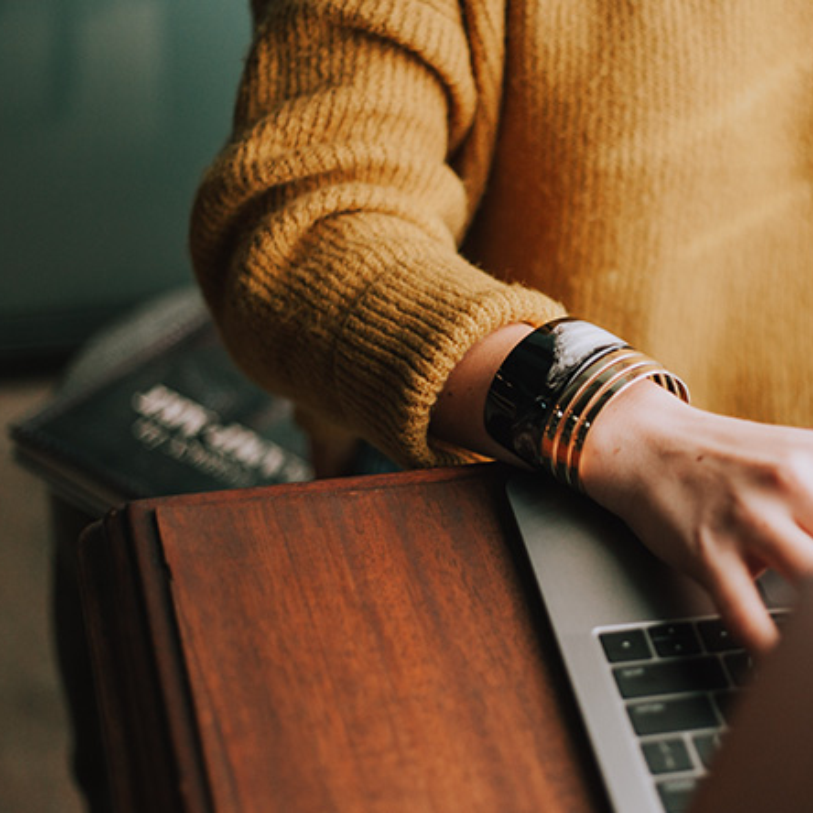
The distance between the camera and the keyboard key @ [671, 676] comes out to 571 mm.
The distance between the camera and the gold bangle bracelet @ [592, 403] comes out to 652 mm.
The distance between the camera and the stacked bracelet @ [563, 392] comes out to 656 mm.
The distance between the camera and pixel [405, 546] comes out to 614 mm.
